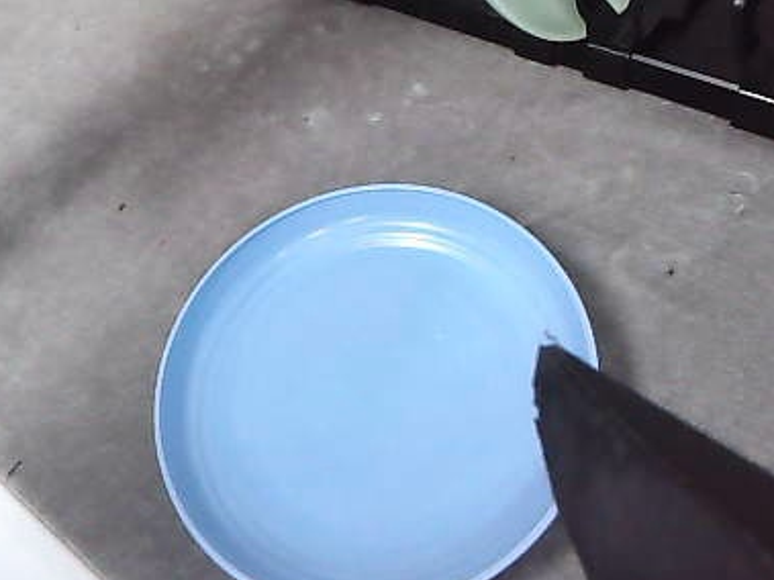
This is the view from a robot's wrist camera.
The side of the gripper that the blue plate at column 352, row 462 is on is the right.
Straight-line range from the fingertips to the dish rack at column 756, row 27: 0.400m.
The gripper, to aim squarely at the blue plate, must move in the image down.
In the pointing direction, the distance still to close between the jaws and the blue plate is 0.225m.
